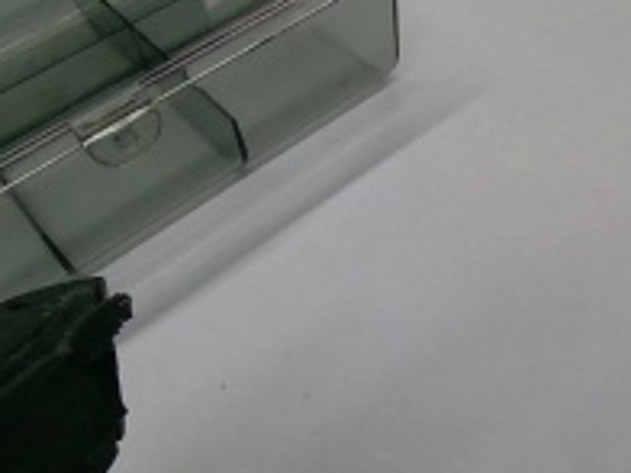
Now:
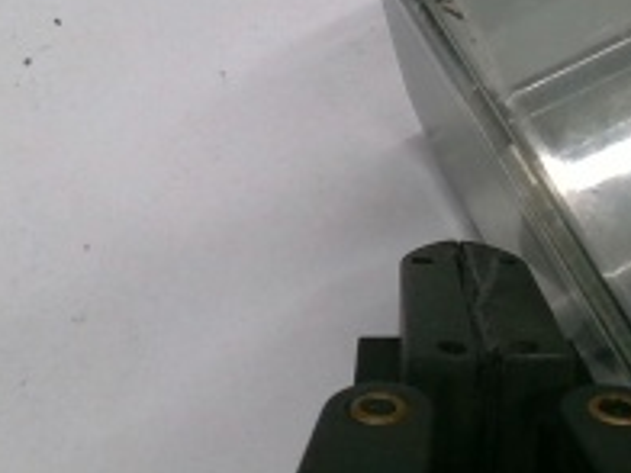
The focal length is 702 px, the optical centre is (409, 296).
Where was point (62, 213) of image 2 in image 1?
out of view
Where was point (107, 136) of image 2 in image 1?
out of view
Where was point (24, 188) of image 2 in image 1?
out of view
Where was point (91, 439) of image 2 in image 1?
out of view
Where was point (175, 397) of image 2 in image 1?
out of view
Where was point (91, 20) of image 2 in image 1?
out of view
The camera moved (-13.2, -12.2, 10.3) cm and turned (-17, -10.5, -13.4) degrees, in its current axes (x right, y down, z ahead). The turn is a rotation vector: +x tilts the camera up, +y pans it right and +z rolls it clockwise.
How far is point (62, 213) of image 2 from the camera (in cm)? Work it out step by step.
Same point in image 1: out of view, so can't triangulate
Estimated depth ~ 13.9 cm
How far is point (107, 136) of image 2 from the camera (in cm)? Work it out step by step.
Same point in image 1: out of view, so can't triangulate
Estimated depth ~ 14.3 cm
